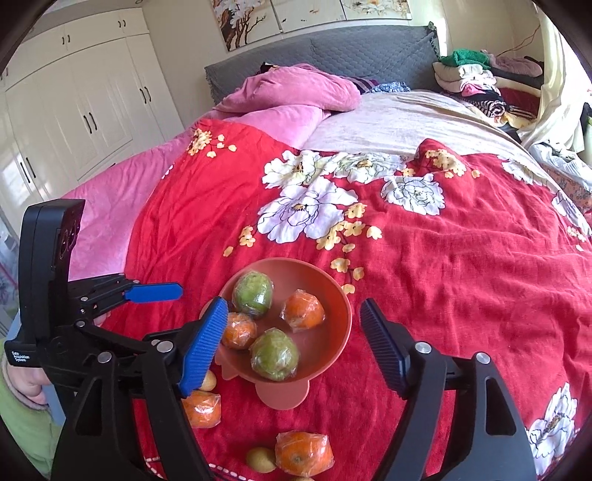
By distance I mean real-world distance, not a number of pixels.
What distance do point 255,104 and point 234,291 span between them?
749 millimetres

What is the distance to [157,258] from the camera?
0.351 metres

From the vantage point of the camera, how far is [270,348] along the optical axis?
173mm

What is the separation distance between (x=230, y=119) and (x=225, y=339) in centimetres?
59.3

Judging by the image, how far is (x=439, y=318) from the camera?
0.170m

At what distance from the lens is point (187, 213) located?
1.239ft

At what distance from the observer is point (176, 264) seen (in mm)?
338

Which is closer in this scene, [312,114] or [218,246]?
[218,246]

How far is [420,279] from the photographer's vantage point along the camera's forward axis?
0.205 metres

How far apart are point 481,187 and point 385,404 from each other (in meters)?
0.362

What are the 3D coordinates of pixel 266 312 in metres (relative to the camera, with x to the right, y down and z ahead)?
(-0.029, 0.072, 0.230)

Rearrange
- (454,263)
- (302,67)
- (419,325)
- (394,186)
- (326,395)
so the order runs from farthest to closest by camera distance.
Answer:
(302,67), (394,186), (454,263), (419,325), (326,395)

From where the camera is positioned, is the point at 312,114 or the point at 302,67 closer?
the point at 312,114

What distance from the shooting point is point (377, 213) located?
28.4 cm

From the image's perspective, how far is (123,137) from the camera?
165.8 cm

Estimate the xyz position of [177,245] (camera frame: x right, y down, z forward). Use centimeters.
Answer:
(-20.5, 0.3, 36.5)

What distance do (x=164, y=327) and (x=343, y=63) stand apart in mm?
2001

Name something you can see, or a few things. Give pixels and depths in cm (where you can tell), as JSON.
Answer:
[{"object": "yellow fruit", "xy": [261, 459]}, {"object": "red bedspread", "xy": [463, 259], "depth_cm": 20.2}, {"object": "salmon-pink bowl", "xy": [340, 318], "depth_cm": 19.6}]
